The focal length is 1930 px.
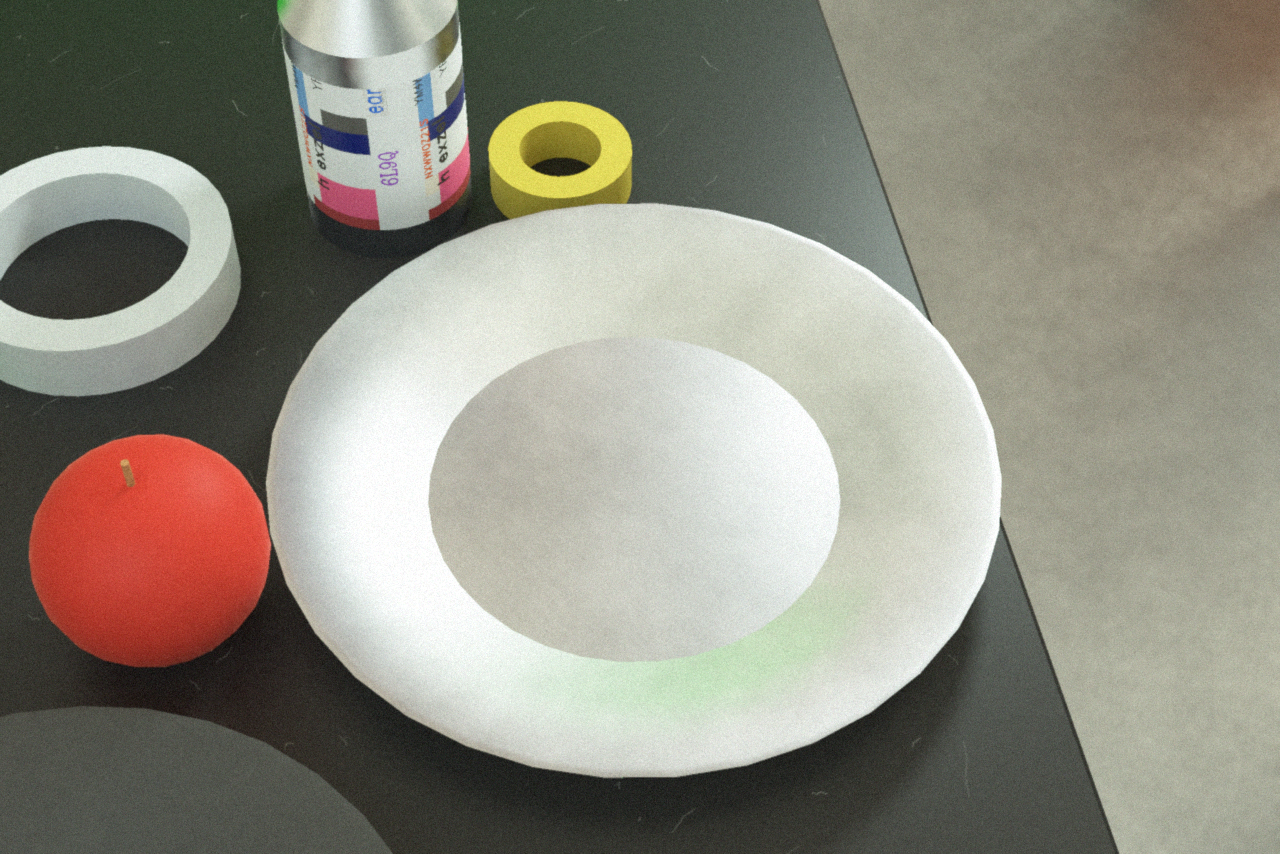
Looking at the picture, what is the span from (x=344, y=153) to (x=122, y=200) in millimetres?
102

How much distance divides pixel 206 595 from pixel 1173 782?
1.24 m

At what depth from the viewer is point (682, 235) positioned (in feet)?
2.37

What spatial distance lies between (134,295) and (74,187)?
0.05m

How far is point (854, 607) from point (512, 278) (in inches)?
7.23

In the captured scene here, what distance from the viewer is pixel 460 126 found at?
71.6cm

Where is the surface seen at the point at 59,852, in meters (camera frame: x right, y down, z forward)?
(-0.171, 0.125, 0.569)

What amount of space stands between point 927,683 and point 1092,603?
46.96 inches

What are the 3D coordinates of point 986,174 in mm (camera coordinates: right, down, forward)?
(382, -278, 2131)

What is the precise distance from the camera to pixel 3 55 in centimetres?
81.1

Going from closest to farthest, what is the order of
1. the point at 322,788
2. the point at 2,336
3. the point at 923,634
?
1. the point at 322,788
2. the point at 923,634
3. the point at 2,336

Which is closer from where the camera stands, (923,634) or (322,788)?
(322,788)

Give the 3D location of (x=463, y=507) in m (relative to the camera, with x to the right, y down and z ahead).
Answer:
(-0.060, 0.027, 0.656)

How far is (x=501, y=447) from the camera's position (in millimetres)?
673

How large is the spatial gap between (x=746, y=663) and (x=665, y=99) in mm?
281

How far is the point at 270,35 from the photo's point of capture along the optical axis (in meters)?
0.82

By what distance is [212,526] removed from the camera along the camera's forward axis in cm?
58.1

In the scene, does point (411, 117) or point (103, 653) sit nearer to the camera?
point (103, 653)

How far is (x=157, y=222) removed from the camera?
2.444 ft

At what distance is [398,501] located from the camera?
65.3 centimetres

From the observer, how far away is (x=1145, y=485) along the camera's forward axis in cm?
185.3

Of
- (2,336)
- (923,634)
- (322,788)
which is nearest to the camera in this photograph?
(322,788)
